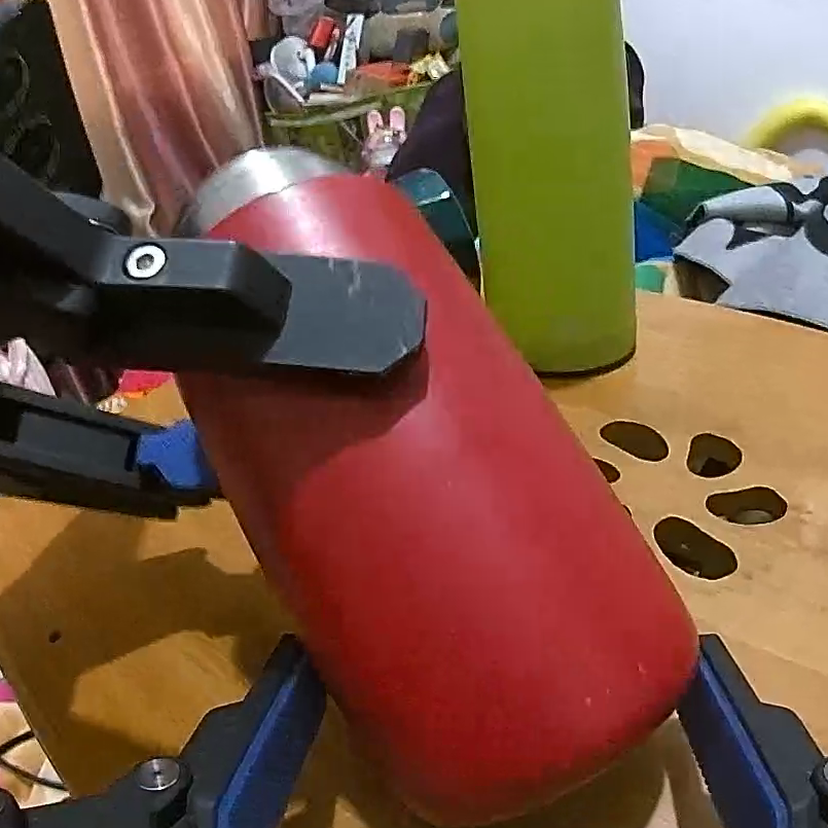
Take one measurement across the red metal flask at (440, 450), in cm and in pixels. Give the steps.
Actual span ≈ 5.5 cm
Endpoints: (262, 565), (542, 386)
Apparent span = √((542 - 262)² + (565 - 386)²) = 332 px
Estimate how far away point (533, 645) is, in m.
0.087
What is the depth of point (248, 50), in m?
1.559
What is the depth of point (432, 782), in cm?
8.8
